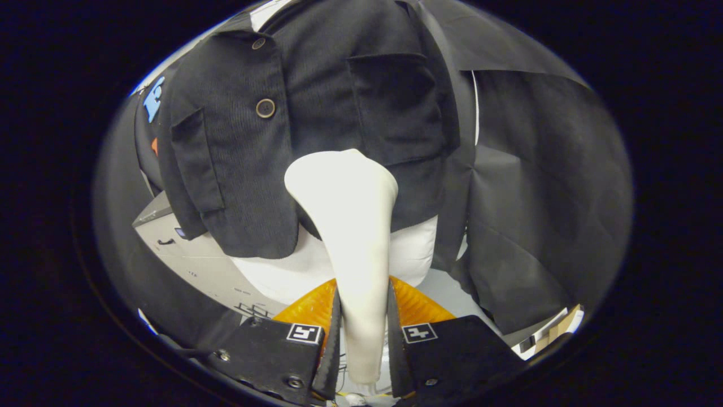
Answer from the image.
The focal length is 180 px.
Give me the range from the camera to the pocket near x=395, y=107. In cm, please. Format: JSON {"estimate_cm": 16.0}
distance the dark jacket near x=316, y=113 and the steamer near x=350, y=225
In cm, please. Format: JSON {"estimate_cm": 12.7}
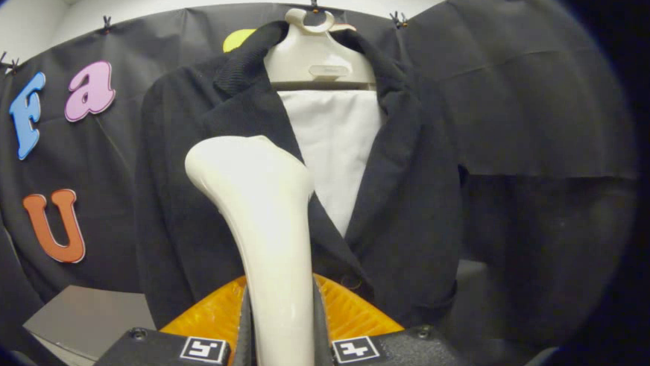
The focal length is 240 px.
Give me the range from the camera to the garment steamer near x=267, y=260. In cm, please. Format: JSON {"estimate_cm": 11.0}
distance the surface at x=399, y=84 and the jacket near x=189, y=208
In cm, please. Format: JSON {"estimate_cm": 25.5}
